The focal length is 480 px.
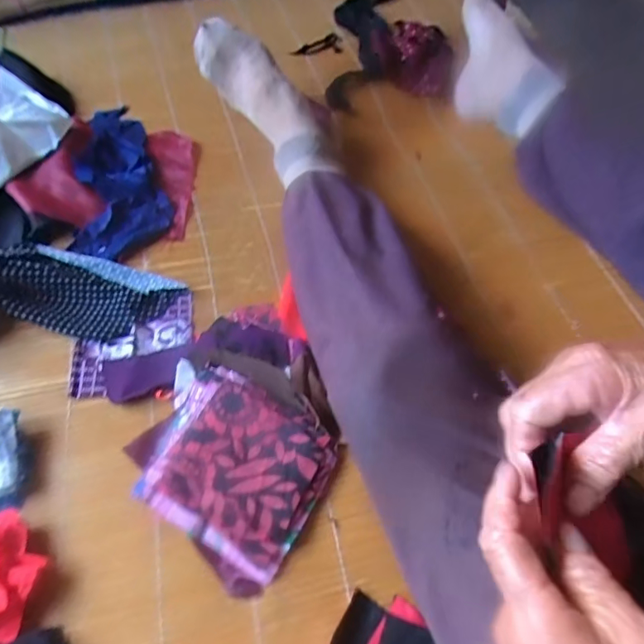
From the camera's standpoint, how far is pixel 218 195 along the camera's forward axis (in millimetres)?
540

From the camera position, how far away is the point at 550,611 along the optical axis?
18.4cm

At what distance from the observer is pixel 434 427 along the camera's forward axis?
0.279 metres

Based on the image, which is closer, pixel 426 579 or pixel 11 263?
pixel 426 579

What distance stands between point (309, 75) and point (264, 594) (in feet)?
2.116

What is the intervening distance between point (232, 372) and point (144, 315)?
0.400ft

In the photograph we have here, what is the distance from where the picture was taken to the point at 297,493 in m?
0.356

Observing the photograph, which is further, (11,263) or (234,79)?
(234,79)

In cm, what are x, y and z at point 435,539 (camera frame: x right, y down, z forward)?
(6.5, 12.4, 27.6)

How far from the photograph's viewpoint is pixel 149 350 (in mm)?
428

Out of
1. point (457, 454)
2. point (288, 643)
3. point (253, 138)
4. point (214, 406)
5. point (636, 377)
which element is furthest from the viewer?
point (253, 138)

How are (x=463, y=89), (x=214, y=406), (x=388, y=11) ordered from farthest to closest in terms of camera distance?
(x=388, y=11), (x=463, y=89), (x=214, y=406)

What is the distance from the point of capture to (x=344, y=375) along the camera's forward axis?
301mm

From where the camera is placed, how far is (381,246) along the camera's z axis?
1.307 feet

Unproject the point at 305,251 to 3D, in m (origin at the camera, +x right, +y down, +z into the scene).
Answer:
(-0.015, -0.061, 0.419)

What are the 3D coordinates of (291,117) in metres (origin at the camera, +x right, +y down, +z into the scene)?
(-0.032, -0.215, 0.511)

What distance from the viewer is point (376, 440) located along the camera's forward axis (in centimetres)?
28.2

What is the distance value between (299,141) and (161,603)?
0.425 meters

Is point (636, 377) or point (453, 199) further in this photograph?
point (453, 199)

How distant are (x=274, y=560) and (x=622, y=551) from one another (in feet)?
0.698

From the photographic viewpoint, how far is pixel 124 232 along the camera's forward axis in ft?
1.625

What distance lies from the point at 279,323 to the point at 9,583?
0.270m

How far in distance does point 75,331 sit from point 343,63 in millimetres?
506
